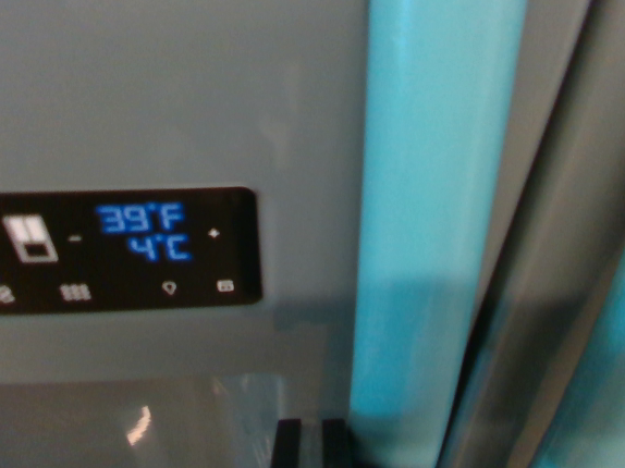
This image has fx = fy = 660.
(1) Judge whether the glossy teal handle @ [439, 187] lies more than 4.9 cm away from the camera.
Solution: Yes.
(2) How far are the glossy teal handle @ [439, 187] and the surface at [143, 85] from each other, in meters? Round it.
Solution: Approx. 0.06 m.
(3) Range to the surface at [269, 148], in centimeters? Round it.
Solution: Approx. 14 cm.
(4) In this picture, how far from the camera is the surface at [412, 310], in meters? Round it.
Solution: Approx. 0.12 m.
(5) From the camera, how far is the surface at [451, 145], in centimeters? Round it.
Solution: Approx. 11 cm.
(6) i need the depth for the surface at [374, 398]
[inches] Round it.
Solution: Approx. 5 in.
